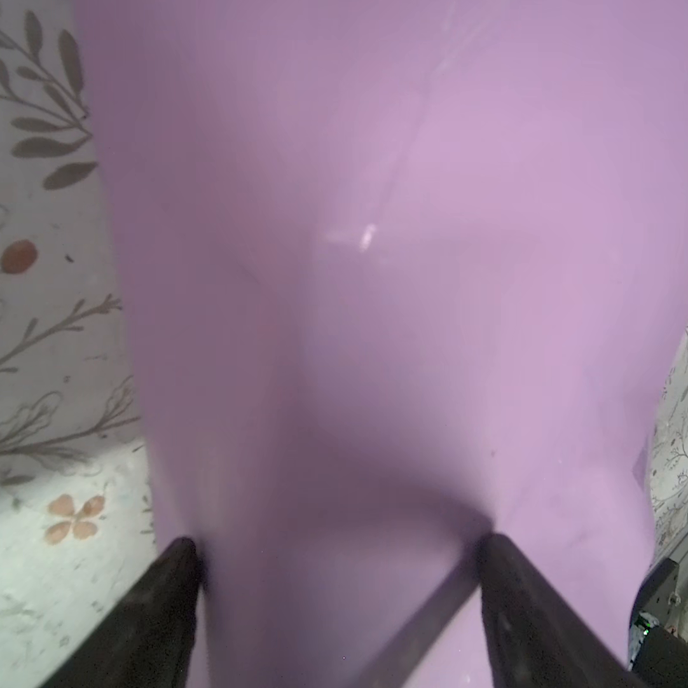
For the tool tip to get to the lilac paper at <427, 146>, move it 1.2 cm to the right, 8.1 cm up and 0.0 cm back.
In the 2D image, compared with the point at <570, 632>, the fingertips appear higher.
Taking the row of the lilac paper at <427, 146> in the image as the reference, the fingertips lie below it.
